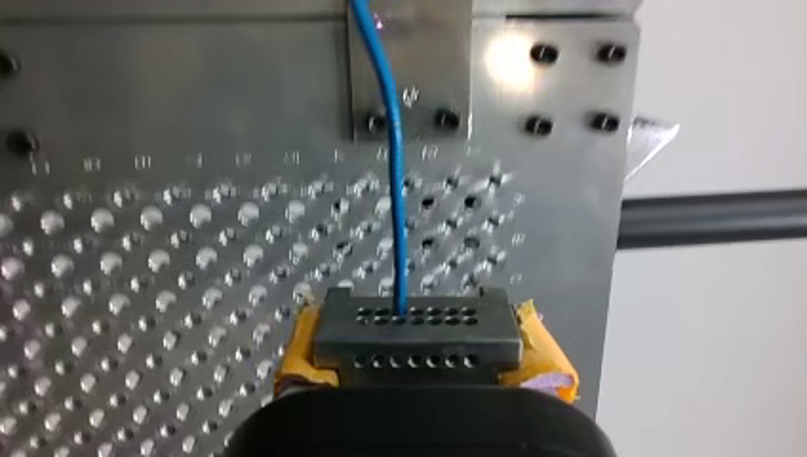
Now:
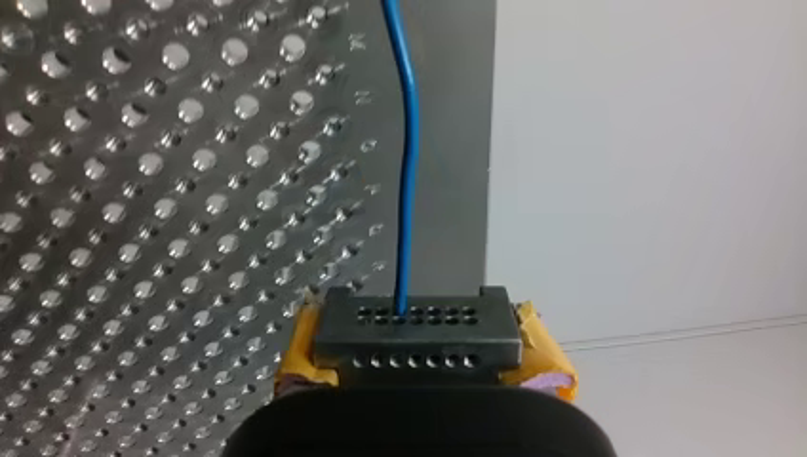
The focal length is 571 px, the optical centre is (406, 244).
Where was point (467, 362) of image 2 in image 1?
moved
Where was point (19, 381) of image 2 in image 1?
out of view
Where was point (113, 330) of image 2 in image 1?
out of view
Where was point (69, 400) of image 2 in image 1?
out of view
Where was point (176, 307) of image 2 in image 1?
out of view
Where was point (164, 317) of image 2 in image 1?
out of view
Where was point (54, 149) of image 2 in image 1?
out of view
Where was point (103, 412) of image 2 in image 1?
out of view
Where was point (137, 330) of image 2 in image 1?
out of view
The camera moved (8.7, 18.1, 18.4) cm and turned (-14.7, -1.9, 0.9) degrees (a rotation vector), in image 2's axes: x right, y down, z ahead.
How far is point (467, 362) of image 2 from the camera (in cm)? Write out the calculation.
In image 1: it moved, so can't triangulate
Depth ≈ 11.4 cm
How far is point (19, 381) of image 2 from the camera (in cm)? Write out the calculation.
In image 1: out of view, so can't triangulate
Depth ≈ 27.4 cm
